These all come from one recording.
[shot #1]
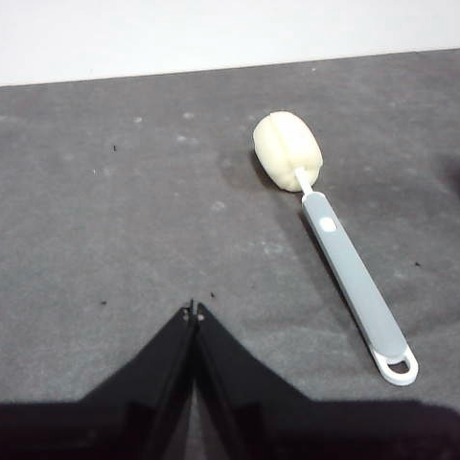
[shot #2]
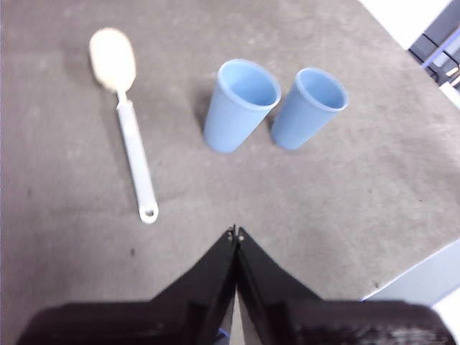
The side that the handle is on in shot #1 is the right.
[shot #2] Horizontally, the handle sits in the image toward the left.
